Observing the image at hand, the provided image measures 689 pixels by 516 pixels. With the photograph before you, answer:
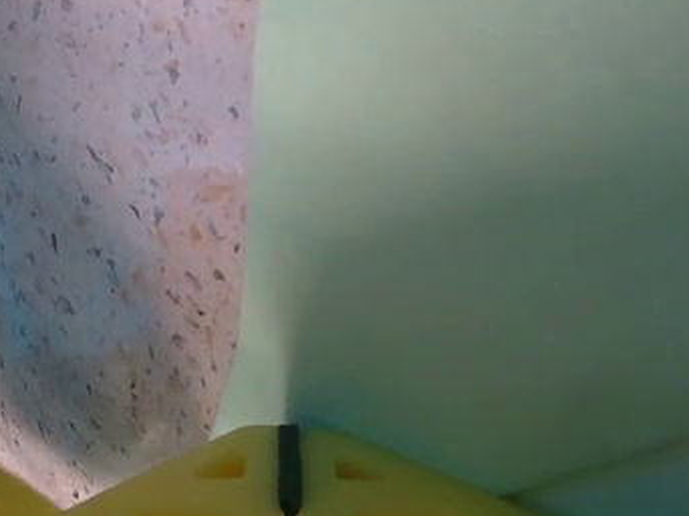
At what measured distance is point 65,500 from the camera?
166 millimetres

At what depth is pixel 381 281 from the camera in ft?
0.252

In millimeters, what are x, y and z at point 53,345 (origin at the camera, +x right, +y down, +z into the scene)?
(-53, 16, 143)

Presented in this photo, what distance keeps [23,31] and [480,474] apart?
0.289ft

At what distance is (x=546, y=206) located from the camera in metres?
0.062

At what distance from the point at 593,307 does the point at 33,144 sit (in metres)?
0.093

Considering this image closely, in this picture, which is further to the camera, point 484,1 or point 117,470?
point 117,470

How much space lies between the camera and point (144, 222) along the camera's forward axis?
4.18 inches

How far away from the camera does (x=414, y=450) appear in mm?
83

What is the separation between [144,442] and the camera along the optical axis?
129 millimetres

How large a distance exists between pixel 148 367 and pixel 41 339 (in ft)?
0.125

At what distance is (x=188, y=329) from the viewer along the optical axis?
108 mm

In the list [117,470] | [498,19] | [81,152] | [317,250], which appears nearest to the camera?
[498,19]

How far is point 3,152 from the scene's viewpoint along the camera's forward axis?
0.131 meters

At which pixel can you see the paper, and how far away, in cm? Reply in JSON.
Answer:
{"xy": [583, 89], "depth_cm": 5.6}

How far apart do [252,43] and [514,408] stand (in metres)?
0.043

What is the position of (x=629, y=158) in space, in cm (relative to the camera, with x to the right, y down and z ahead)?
(2.0, -0.7, 5.6)

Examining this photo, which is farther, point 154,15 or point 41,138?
point 41,138
